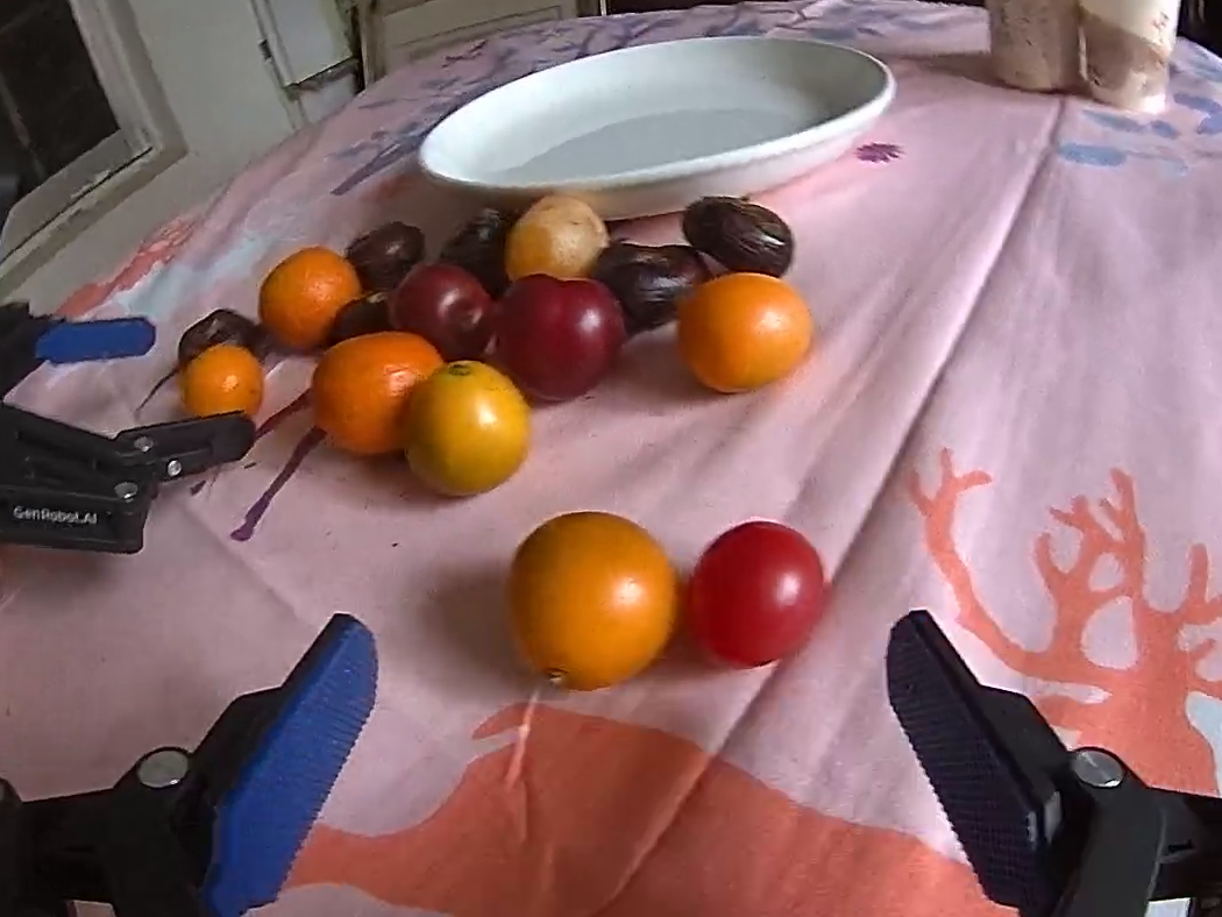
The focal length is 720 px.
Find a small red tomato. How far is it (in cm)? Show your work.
Pixel: (755, 588)
Edge pixels: (721, 658), (791, 529)
Size in the image = √((791 − 721)² + (658 − 529)²) = 147 px
Physical size ≈ 3.0 cm
Depth = focal length × physical size / size in the image = 720 × 3.0 / 147 = 14.7 cm
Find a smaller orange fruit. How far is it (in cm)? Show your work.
Pixel: (743, 331)
Edge pixels: (680, 351), (808, 308)
Size in the image = √((808 − 680)² + (351 − 308)²) = 135 px
Physical size ≈ 4.0 cm
Depth = focal length × physical size / size in the image = 720 × 4.0 / 135 = 21.3 cm
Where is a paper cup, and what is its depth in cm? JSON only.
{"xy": [1130, 9], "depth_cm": 28.0}
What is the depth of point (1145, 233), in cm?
22.6
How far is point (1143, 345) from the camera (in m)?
0.185
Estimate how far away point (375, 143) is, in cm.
52.7
